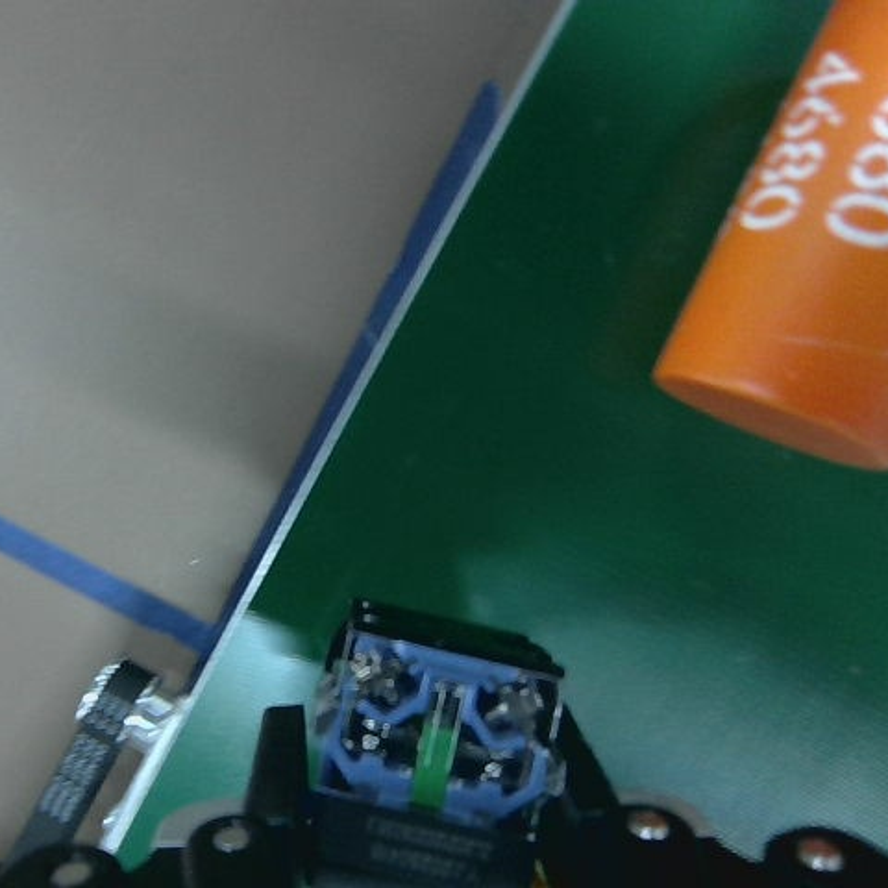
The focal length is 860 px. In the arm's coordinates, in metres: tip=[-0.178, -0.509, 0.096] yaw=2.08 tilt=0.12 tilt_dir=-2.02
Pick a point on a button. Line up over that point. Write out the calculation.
Button: at (437, 731)
Spot straight below the gripper: (412, 754)
Gap right in the picture ≈ 0.005 m
Gap up in the picture ≈ 0.012 m
Picture right, in the arm's axes = (cos(yaw), sin(yaw)) = (cos(2.08), sin(2.08)) = (-0.487, 0.873)
Picture up, in the arm's axes = (-sin(yaw), cos(yaw)) = (-0.873, -0.487)
Move = gap right × picture right + gap up × picture up = 0.005 × (-0.487, 0.873) + 0.012 × (-0.873, -0.487) = (-0.013, -0.001) m
Target = tip + move = (-0.178, -0.509) + (-0.013, -0.001) = (-0.191, -0.510) m
Length of the move = √((-0.013)² + (-0.001)²) = 0.013 m
Already lined up (within 0.02 m)? 0.013 < 0.02, so yes
